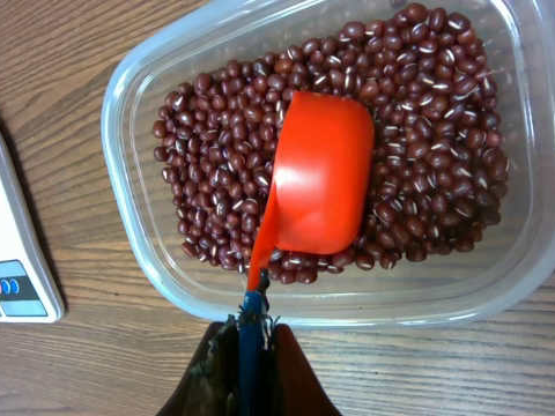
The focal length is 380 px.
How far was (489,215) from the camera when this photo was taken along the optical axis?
0.134 m

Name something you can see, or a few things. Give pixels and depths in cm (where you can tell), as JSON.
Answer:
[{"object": "orange scoop", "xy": [323, 173], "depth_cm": 13.0}, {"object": "clear plastic tub", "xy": [542, 173]}, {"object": "beans", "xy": [219, 173], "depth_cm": 15.7}]

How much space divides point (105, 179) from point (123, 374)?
0.550 feet

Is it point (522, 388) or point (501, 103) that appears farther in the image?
point (522, 388)

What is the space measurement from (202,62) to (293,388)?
12.5 cm

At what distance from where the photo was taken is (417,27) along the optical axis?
128mm

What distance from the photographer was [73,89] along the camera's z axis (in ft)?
0.832

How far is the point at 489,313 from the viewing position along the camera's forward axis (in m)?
0.112

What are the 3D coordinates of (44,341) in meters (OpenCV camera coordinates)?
(-0.223, 0.128, 0.347)

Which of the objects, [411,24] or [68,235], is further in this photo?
[68,235]

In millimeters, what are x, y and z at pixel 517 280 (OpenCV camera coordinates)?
(66, 20, 106)

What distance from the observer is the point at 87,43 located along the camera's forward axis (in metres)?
0.239

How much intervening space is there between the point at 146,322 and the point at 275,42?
22.9 cm

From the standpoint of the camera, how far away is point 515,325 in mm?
178

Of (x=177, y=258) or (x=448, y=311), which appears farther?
(x=177, y=258)

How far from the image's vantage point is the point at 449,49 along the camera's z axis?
0.421ft

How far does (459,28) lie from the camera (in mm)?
123

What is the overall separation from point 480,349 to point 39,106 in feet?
1.065
